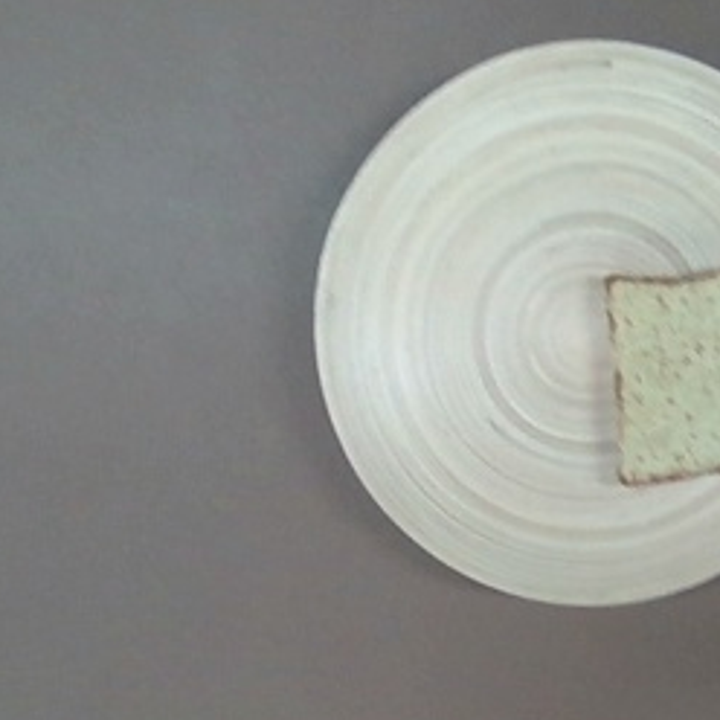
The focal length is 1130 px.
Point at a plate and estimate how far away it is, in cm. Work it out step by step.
Location: (567, 166)
Endpoints: (524, 597), (647, 47)
Size in the image = sqrt((647 - 524)^2 + (597 - 47)^2) = 564 px
Real size: about 30.6 cm
Depth = focal length * real size / size in the image = 1130 * 30.6 / 564 = 61.3 cm
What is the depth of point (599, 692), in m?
0.686
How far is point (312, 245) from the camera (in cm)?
65.0
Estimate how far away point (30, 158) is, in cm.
64.4
